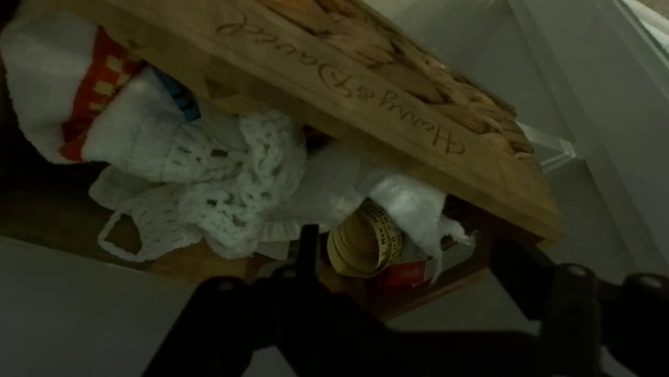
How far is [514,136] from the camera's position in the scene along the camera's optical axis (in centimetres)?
25.5

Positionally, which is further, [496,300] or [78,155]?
[496,300]

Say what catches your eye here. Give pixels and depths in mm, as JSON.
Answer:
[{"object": "red-marked packet", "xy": [405, 273], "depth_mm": 306}, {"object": "coiled yellow tape", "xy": [360, 246], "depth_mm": 329}, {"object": "red-banded cloth", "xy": [96, 87], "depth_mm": 173}, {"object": "frayed white cloth", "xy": [413, 201], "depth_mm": 183}, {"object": "blue striped stick", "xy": [180, 96], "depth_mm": 183}, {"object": "woven basket", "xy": [345, 104], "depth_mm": 158}]

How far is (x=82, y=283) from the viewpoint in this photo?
49.3cm

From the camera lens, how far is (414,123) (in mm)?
183

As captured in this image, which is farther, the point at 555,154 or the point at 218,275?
the point at 555,154

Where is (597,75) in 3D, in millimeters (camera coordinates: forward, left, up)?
(315, -214, 95)

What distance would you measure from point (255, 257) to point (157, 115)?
0.502ft

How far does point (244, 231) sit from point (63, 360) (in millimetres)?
404

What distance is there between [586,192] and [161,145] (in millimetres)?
337

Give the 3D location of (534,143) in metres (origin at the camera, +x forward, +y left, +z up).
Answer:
(0.324, -0.166, 0.040)

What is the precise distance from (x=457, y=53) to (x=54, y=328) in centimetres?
64.6

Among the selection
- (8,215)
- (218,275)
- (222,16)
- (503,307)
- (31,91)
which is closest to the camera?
(222,16)

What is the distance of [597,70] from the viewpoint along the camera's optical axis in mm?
315

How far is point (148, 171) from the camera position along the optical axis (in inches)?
7.54

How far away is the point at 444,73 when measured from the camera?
0.246 m

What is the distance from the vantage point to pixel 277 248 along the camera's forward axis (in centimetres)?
31.4

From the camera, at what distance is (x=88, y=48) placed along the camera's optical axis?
16.2 centimetres
